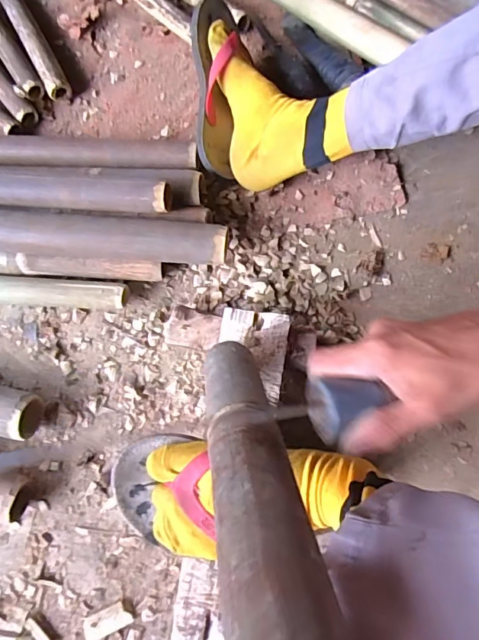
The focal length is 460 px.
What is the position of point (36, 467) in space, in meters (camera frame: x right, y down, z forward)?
(-0.216, 0.154, 0.512)

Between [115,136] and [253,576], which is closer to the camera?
[253,576]

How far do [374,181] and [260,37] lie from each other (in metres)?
0.27

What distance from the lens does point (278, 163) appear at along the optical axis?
533 millimetres

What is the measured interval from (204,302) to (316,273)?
13.9 centimetres

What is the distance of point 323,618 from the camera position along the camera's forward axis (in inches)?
7.44

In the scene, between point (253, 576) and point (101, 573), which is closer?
point (253, 576)

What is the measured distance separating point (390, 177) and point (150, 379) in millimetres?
382

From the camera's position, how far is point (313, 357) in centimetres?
31.1

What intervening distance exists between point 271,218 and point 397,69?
0.21 m

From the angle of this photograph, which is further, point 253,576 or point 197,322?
point 197,322

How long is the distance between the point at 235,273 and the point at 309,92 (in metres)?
0.25

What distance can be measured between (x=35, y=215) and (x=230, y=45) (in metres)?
0.30

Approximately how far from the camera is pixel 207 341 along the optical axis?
0.51m

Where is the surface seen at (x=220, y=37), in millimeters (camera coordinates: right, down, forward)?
(-23, -343, 535)

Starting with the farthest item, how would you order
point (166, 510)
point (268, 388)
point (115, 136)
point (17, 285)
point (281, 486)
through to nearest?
point (115, 136), point (17, 285), point (268, 388), point (166, 510), point (281, 486)

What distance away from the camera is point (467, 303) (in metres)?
0.53

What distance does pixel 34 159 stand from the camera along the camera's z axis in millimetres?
565

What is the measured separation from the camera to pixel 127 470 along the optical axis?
422 mm

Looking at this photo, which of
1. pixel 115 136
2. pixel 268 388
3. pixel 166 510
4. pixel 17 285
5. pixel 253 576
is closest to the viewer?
pixel 253 576

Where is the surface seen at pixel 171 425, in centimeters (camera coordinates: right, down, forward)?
(-7.4, 11.2, 51.9)

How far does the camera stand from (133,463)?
42.4cm

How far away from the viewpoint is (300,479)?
398 millimetres
